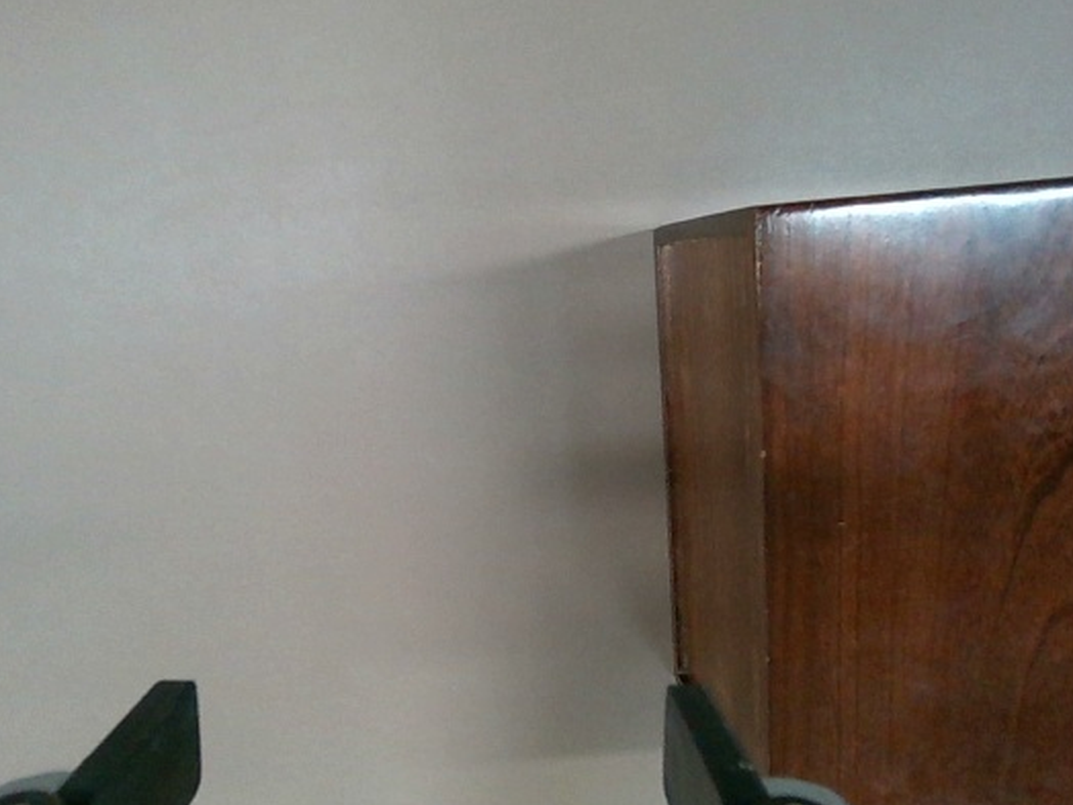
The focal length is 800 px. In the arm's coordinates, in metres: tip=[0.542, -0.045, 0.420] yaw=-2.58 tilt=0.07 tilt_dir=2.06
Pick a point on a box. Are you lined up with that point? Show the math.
Box: pixel (926, 502)
Where the gripper would land: (470, 419)
Gap right in the image ≈ 0.223 m
Gap up in the image ≈ -0.014 m
Image right, in the arm's axes = (cos(yaw), sin(yaw)) = (cos(-2.58), sin(-2.58)) = (-0.846, -0.533)
Image up, in the arm's axes = (-sin(yaw), cos(yaw)) = (0.533, -0.846)
Move = gap right × image right + gap up × image up = 0.223 × (-0.846, -0.533) + (-0.014) × (0.533, -0.846) = (-0.196, -0.107) m
New position = tip + move = (0.542, -0.045) + (-0.196, -0.107) = (0.346, -0.152) m
Length of the move = √((-0.196)² + (-0.107)²) = 0.223 m
Lined up (within 0.02 m)? 0.223 ≥ 0.02, so no
